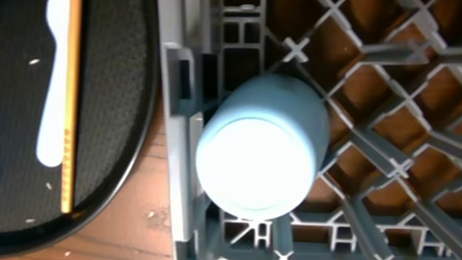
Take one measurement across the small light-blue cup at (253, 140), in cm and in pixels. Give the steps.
Physical size ≈ 5.3 cm
Edge pixels: (211, 119), (316, 172)
Apparent size = √((316 − 211)² + (172 − 119)²) = 118 px
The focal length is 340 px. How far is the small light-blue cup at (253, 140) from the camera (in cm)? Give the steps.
Depth = focal length × physical size ÷ apparent size = 340 × 5.3 ÷ 118 = 15.3 cm
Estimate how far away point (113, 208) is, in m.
0.29
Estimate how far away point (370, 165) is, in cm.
25.8
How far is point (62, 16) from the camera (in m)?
0.23
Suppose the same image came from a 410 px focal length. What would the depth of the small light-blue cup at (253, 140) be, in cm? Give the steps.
Depth = focal length × physical size ÷ apparent size = 410 × 5.3 ÷ 118 = 18.4 cm
